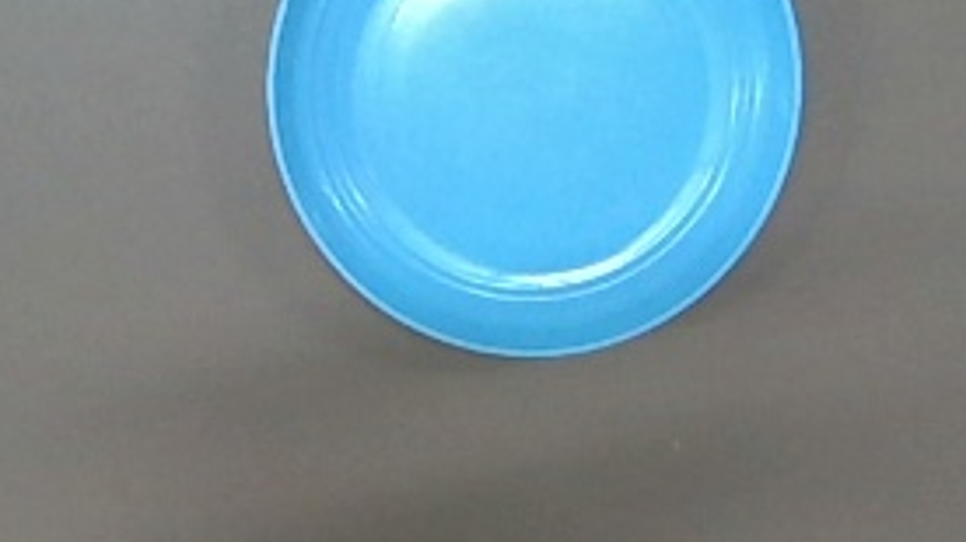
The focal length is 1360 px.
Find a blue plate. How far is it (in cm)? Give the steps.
Location: (533, 71)
Endpoints: (271, 85), (799, 85)
Apparent size = 799 − 271 = 528 px
True size ≈ 19.5 cm
Distance = focal length × true size ÷ apparent size = 1360 × 19.5 ÷ 528 = 50.2 cm
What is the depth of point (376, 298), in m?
0.520
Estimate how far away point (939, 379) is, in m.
0.559
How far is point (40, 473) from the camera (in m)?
0.559
